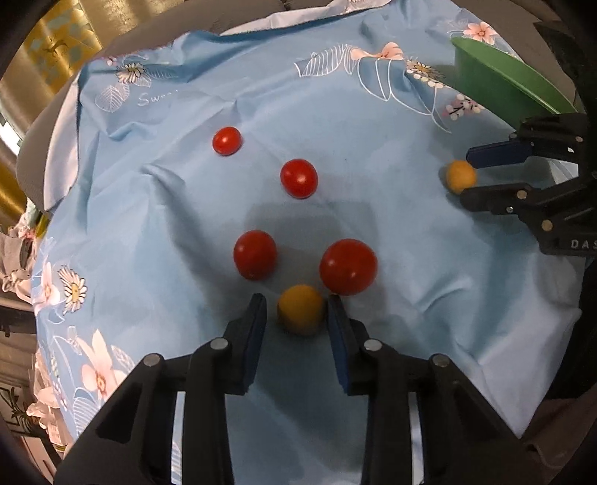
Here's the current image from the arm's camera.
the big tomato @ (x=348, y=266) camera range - 109 millimetres
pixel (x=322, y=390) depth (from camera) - 104 millimetres
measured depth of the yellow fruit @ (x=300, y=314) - 109 millimetres
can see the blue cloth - true
